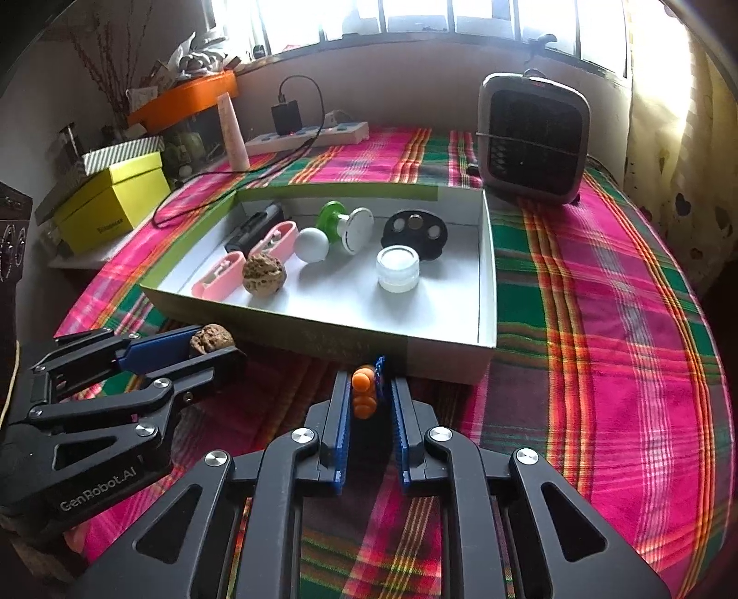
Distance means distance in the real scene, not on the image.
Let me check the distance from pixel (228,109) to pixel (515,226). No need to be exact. 44 cm
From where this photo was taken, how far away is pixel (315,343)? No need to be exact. 14 cm
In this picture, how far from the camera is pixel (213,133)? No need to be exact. 49 cm
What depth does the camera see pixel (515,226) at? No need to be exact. 22 cm
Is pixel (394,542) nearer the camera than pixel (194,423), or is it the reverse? pixel (394,542)
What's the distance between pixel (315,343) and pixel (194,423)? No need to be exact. 9 cm
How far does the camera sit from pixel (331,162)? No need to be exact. 35 cm
